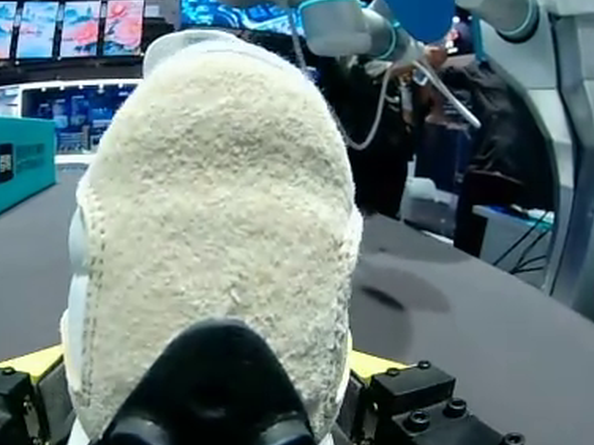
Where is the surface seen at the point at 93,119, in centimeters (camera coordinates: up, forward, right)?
(174.3, 451.0, -319.5)

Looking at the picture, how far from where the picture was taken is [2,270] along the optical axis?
186mm

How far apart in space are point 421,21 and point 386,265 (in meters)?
0.23

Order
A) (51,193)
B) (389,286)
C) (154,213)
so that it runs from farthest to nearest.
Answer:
1. (51,193)
2. (389,286)
3. (154,213)

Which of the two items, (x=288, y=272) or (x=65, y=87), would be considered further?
(x=65, y=87)

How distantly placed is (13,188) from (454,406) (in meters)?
0.55

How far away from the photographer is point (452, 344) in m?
0.19

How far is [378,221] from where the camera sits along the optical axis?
1.725ft

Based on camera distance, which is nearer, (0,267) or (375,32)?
(0,267)

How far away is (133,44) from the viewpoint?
14.697ft

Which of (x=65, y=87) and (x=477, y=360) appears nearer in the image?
(x=477, y=360)

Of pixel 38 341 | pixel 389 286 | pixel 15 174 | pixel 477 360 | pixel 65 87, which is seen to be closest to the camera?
pixel 38 341

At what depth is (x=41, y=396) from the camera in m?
0.06

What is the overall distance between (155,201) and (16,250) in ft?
0.95

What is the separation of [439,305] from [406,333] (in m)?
0.06

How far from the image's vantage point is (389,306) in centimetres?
23.7

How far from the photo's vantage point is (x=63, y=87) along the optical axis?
13.643ft

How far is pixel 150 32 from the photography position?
453.3 cm

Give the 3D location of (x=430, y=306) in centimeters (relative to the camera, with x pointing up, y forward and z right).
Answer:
(-6.3, 24.2, 10.7)

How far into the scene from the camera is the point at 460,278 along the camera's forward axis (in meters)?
0.31

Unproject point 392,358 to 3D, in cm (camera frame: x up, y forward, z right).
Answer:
(-7.4, 17.2, 5.7)

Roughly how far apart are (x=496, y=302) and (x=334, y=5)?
425 millimetres

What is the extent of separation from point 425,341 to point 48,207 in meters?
0.49
